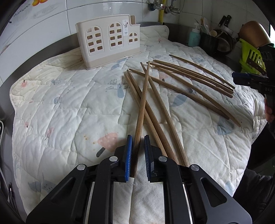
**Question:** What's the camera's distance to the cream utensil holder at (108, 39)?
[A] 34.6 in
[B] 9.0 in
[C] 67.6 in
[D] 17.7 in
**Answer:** [B] 9.0 in

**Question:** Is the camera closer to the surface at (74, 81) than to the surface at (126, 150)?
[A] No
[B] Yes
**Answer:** [A] No

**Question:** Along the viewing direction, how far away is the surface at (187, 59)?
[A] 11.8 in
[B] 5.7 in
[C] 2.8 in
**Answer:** [A] 11.8 in

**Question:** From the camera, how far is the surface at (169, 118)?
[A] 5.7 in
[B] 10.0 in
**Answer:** [A] 5.7 in

